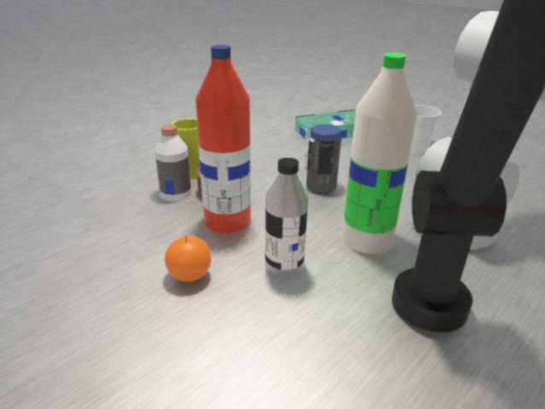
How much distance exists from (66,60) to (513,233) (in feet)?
6.075

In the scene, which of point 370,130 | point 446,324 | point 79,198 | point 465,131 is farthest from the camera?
point 79,198

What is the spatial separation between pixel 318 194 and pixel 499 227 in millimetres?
431

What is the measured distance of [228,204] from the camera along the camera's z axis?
2.515 feet

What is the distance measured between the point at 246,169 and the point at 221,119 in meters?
0.104

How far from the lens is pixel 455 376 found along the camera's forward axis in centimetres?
54.5

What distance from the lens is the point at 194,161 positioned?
95.4 cm

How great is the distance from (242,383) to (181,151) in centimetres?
47.0

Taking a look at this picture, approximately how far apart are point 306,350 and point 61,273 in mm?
399

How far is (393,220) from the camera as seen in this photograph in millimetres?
732

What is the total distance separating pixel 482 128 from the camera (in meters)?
0.447

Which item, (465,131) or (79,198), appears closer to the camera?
(465,131)

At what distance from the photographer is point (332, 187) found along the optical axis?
3.015 feet

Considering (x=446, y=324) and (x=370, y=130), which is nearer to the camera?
(x=446, y=324)

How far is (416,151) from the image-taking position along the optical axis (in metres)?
1.098

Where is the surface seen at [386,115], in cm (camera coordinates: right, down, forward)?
(15.9, -12.5, 63.5)

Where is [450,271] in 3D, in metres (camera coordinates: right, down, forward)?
(0.225, 0.084, 0.575)

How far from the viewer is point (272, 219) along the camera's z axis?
64.9 centimetres

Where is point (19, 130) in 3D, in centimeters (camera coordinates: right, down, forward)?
(-69.9, -20.3, 120.6)

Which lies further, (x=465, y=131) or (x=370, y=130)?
(x=370, y=130)

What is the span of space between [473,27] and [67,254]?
732 millimetres

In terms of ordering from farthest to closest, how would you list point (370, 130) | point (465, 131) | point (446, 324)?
point (370, 130), point (446, 324), point (465, 131)

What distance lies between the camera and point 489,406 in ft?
1.679
